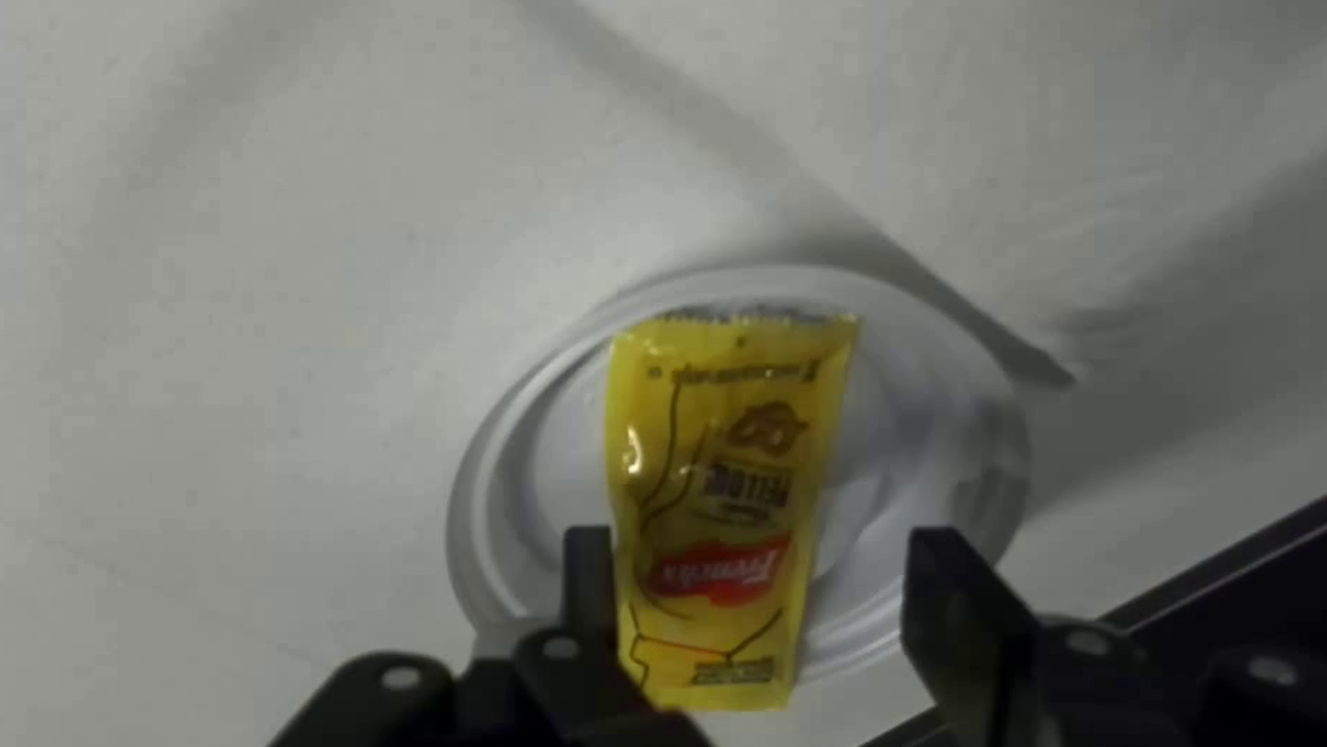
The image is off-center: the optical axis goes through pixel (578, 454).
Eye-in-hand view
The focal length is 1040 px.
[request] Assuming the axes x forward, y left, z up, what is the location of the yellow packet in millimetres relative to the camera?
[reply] [168, -25, -5]
